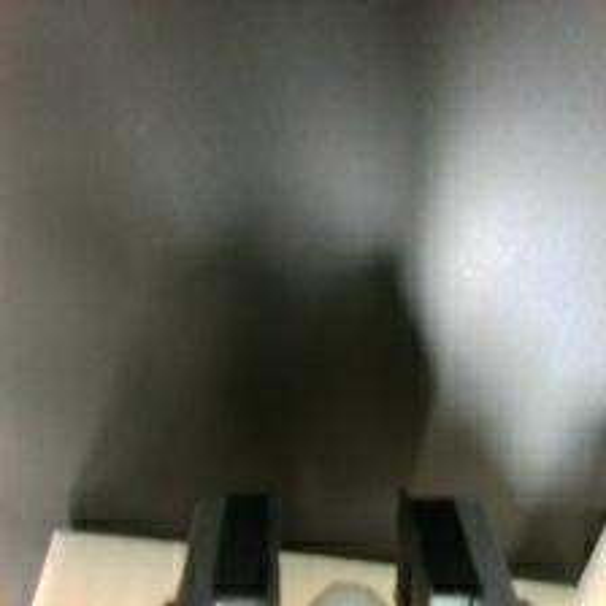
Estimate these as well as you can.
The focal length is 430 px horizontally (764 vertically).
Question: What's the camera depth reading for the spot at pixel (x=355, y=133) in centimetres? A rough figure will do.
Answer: 6

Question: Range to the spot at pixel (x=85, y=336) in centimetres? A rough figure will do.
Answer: 8

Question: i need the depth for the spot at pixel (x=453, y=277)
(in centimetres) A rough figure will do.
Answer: 7

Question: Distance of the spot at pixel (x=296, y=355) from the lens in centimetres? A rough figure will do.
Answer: 8

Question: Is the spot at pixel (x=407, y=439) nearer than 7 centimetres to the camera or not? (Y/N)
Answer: N.

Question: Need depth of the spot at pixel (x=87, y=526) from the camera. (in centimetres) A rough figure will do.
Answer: 10

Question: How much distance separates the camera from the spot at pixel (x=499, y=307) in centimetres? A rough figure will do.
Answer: 8

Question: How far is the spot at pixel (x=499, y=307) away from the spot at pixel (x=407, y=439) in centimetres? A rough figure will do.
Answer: 2

